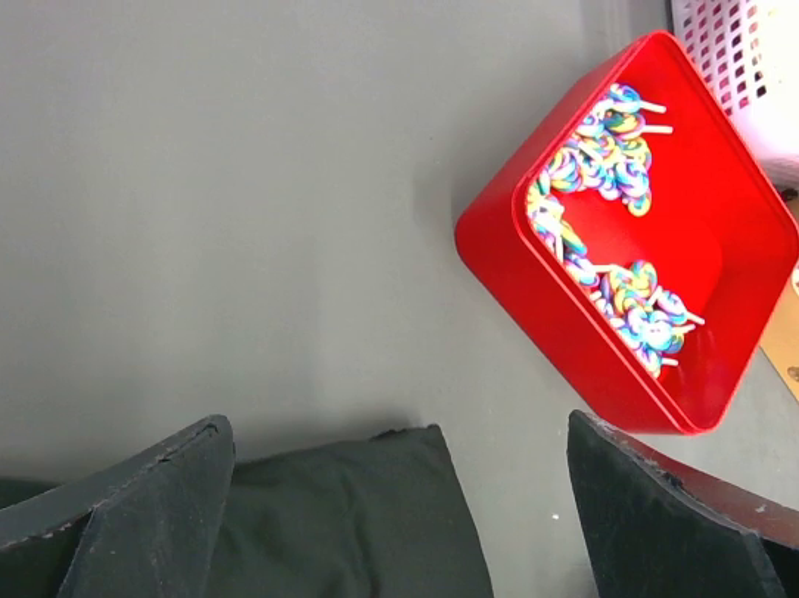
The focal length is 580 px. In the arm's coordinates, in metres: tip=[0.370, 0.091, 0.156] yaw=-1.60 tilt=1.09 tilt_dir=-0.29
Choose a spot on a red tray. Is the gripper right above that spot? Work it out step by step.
Red tray: at (718, 234)
Where the gripper would land: (271, 437)
Gap right in the picture ≈ 0.331 m
Gap up in the picture ≈ 0.154 m
Picture right, in the arm's axes = (cos(yaw), sin(yaw)) = (cos(-1.60), sin(-1.60)) = (-0.029, -1.000)
Picture up, in the arm's axes = (-sin(yaw), cos(yaw)) = (1.000, -0.029)
Move = gap right × picture right + gap up × picture up = 0.331 × (-0.029, -1.000) + 0.154 × (1.000, -0.029) = (0.144, -0.335) m
Goal = tip + move = (0.370, 0.091) + (0.144, -0.335) = (0.514, -0.244) m
Length of the move = √(0.144² + (-0.335)²) = 0.365 m
Lined up (within 0.02 m)? 0.365 ≥ 0.02, so no
